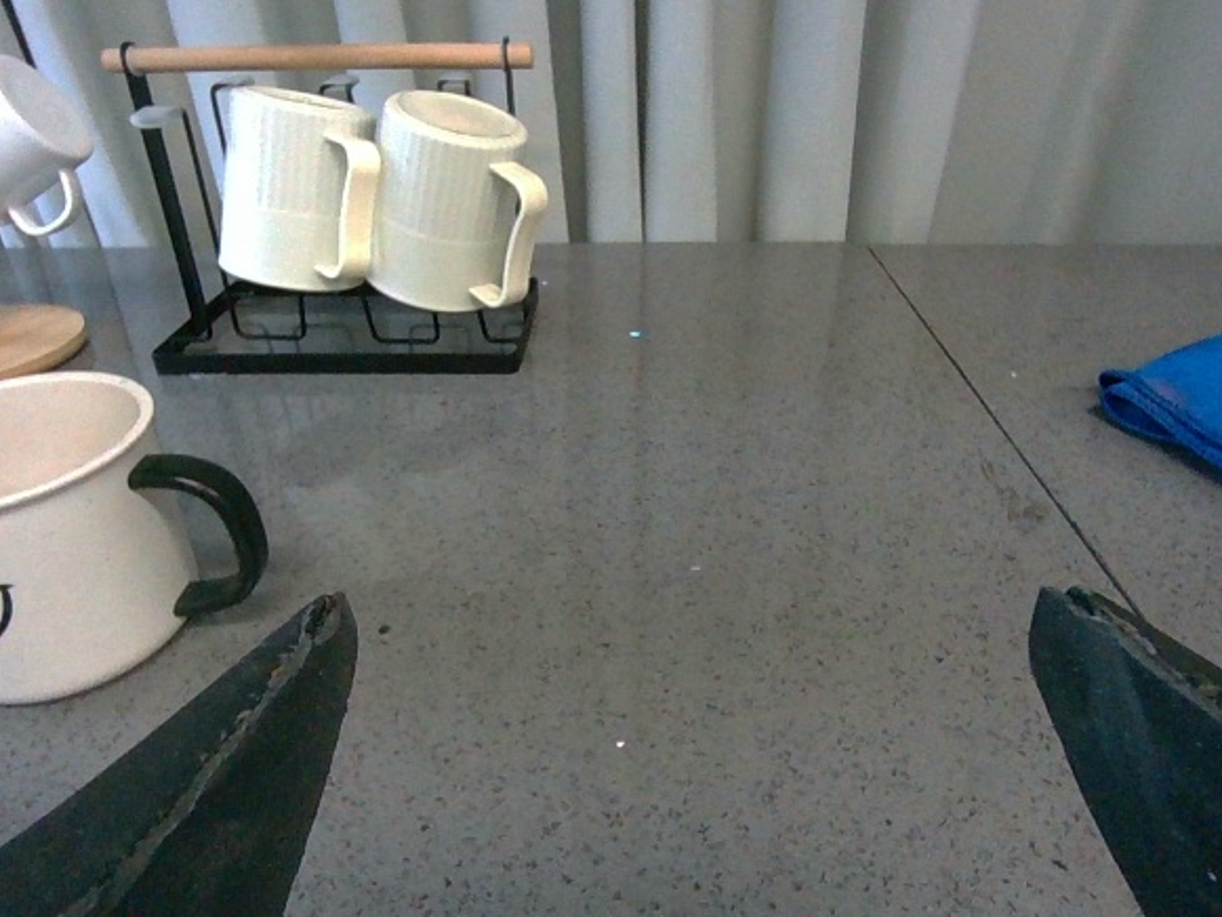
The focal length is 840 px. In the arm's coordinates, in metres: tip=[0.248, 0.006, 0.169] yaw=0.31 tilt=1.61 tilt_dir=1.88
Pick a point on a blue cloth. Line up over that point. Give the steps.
Blue cloth: pixel (1208, 394)
Spot straight below the gripper: below the image
Error right in the image ≈ 0.280 m
Error up in the image ≈ 0.285 m
Image right, in the arm's axes = (cos(yaw), sin(yaw)) = (cos(0.31), sin(0.31)) = (0.952, 0.305)
Image up, in the arm's axes = (-sin(yaw), cos(yaw)) = (-0.305, 0.952)
Move = error right * image right + error up * image up = 0.280 * (0.952, 0.305) + 0.285 * (-0.305, 0.952) = (0.180, 0.357) m
New position = tip + move = (0.248, 0.006) + (0.180, 0.357) = (0.428, 0.363) m
Distance to move = sqrt(0.180^2 + 0.357^2) = 0.400 m
Lined up to begin with (within 0.02 m)? 0.400 >= 0.02, so no
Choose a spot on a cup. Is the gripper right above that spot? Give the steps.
Cup: pixel (36, 533)
Spot straight below the gripper: below the image
Error right in the image ≈ -0.186 m
Error up in the image ≈ 0.132 m
Image right, in the arm's axes = (cos(yaw), sin(yaw)) = (cos(0.31), sin(0.31)) = (0.952, 0.305)
Image up, in the arm's axes = (-sin(yaw), cos(yaw)) = (-0.305, 0.952)
Move = error right * image right + error up * image up = -0.186 * (0.952, 0.305) + 0.132 * (-0.305, 0.952) = (-0.217, 0.069) m
New position = tip + move = (0.248, 0.006) + (-0.217, 0.069) = (0.031, 0.075) m
Distance to move = sqrt((-0.217)^2 + 0.069^2) = 0.228 m
Lined up (within 0.02 m)? 0.228 >= 0.02, so no
